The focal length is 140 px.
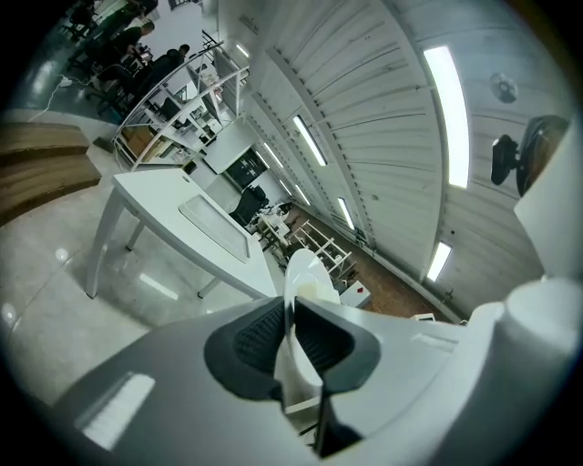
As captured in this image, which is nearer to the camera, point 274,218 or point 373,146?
point 373,146

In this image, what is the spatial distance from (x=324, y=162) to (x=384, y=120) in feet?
4.31

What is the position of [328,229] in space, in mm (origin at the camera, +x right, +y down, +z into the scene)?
(1352, -66, 4832)

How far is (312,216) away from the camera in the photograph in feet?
14.89

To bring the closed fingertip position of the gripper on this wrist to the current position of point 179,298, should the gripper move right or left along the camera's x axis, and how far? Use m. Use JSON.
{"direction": "left", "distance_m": 0.781}

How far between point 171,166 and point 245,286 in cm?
283.9

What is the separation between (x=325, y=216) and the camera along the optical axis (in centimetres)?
433.8

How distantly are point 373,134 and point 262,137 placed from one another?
12.104 feet

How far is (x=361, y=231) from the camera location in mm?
3620

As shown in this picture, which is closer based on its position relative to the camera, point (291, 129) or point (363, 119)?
point (363, 119)

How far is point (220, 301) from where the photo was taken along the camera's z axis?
108.4 centimetres

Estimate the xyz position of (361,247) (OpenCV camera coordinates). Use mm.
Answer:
(2105, 464, 3831)

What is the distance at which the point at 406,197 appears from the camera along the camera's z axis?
5.526ft

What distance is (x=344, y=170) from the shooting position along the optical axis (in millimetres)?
2377

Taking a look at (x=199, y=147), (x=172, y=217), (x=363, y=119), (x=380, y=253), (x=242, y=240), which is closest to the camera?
(x=172, y=217)

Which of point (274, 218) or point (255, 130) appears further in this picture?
point (255, 130)

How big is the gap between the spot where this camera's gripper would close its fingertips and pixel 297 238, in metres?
4.25

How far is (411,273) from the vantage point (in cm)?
277.6

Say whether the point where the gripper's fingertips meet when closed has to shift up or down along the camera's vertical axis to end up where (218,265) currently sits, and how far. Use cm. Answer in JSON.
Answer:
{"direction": "down", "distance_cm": 5.0}

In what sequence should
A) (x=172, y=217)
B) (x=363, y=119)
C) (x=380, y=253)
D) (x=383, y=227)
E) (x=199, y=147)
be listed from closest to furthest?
(x=172, y=217) < (x=363, y=119) < (x=199, y=147) < (x=383, y=227) < (x=380, y=253)

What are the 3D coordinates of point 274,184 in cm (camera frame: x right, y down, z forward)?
(-52.9, -156.0, 435.7)

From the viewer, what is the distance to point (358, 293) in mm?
2755

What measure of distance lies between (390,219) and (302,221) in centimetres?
265.6

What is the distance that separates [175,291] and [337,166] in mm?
2832

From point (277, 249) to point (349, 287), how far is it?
91.29 inches

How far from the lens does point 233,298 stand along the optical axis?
1.26m

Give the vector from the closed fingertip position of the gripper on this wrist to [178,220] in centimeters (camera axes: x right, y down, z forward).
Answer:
(-34.8, -8.6, 23.6)
